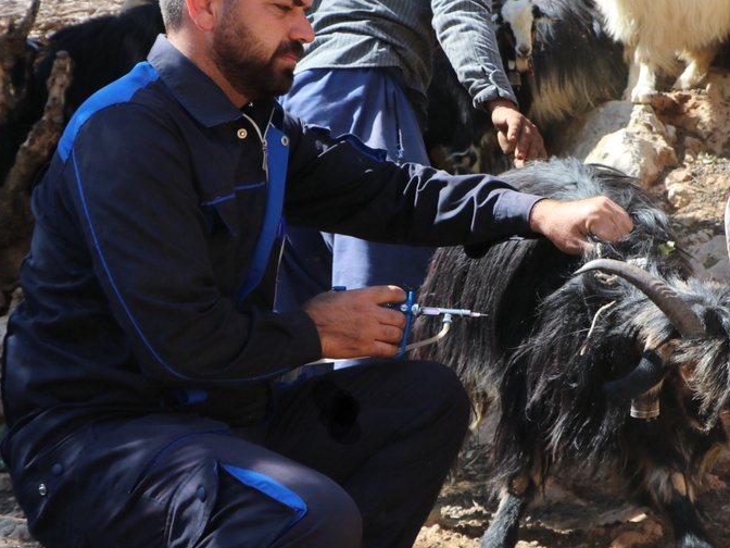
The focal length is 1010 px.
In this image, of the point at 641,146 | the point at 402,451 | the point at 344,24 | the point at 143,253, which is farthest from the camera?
the point at 641,146

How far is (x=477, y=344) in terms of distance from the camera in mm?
3558

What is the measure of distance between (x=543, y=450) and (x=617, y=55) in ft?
13.2

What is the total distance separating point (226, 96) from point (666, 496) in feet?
6.17

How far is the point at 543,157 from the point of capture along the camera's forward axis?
158 inches

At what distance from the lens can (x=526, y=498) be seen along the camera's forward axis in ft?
11.1

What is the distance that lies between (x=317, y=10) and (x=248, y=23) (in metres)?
1.43

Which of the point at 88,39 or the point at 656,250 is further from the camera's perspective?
the point at 88,39

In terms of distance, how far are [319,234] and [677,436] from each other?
1.34m

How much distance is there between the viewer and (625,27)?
6.22 m

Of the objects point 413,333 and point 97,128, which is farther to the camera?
point 413,333

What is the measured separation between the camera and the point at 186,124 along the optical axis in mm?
2208

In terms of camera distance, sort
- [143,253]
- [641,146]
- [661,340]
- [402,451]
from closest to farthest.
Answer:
[143,253] → [402,451] → [661,340] → [641,146]

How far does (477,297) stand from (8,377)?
5.64 ft

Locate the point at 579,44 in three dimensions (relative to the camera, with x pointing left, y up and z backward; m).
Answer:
(-1.39, 1.49, -6.44)

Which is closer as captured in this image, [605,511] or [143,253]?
[143,253]

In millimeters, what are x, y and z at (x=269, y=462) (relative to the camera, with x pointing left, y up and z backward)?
(188, -373, -2022)

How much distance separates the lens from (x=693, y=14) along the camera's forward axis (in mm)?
6122

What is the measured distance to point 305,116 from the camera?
3429mm

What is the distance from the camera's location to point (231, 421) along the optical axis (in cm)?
229

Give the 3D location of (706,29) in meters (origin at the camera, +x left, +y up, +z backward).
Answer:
(-2.11, 1.51, -6.11)

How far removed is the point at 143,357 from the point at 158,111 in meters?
0.52

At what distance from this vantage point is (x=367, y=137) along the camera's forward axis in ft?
11.2
